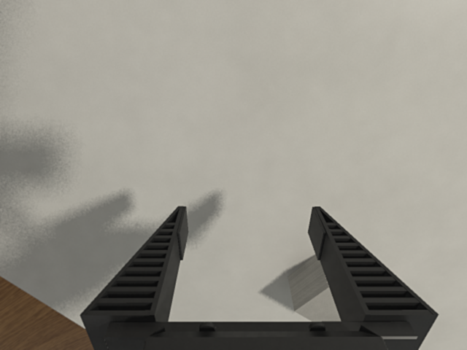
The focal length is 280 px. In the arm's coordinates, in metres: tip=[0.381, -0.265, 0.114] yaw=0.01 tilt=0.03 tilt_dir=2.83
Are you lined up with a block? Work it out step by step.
Block: pixel (312, 293)
Where the gripper would land: (245, 158)
Error right in the image ≈ 0.061 m
Error up in the image ≈ -0.113 m
Image right, in the arm's axes = (cos(yaw), sin(yaw)) = (cos(0.01), sin(0.01)) = (1.000, 0.010)
Image up, in the arm's axes = (-sin(yaw), cos(yaw)) = (-0.010, 1.000)
Move = error right × image right + error up × image up = 0.061 × (1.000, 0.010) + (-0.113) × (-0.010, 1.000) = (0.062, -0.112) m
Target = tip + move = (0.381, -0.265) + (0.062, -0.112) = (0.443, -0.377) m
Length of the move = √(0.062² + (-0.112)²) = 0.128 m
Lined up (within 0.02 m)? 0.128 ≥ 0.02, so no
